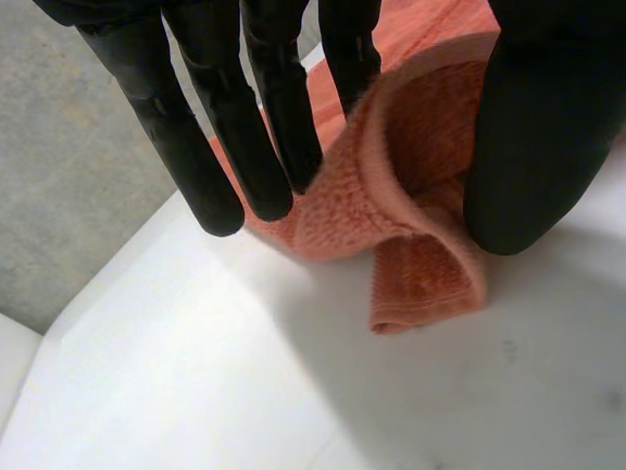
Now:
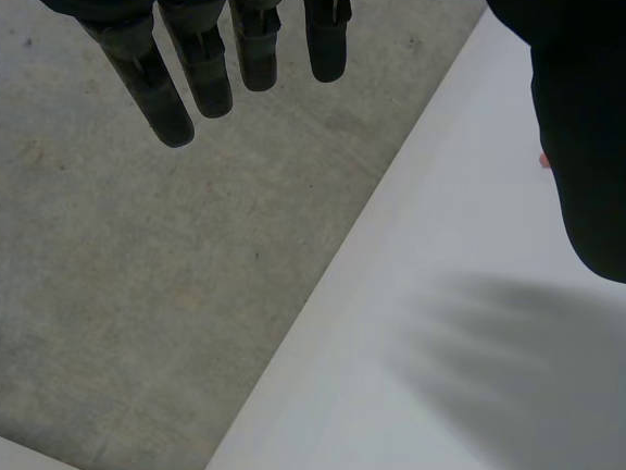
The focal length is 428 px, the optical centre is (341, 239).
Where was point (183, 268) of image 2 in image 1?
[76, 76]
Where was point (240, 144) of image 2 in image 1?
out of view
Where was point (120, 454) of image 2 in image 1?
out of view
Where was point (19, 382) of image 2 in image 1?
out of view
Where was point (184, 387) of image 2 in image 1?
[60, 210]
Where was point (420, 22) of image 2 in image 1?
out of view
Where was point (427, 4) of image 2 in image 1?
out of view
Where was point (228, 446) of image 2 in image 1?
[102, 276]
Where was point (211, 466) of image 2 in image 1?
[80, 295]
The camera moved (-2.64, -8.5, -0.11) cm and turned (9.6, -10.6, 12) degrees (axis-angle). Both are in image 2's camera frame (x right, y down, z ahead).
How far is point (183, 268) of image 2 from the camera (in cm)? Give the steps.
Same point in image 1: (76, 76)
Lens distortion: small
Corrected for the turn = (76, 76) rotated by (-9.6, 10.6, -12) degrees = (165, 207)
Shift in y = 207 - 268 = -61 px
Pixels from centre = 207 - 239 = -32 px
Depth = (focal length × move down - pixels from centre × move ahead) / shift = (428 × (-8.5) - (-32) × (-0.11)) / (-61) = (-3638 - 3.52) / (-61) = -3641.52 / (-61) = 59.7 cm
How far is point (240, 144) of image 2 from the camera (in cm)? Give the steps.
Same point in image 1: out of view, so can't triangulate
Depth by eye ≈ 61.3 cm
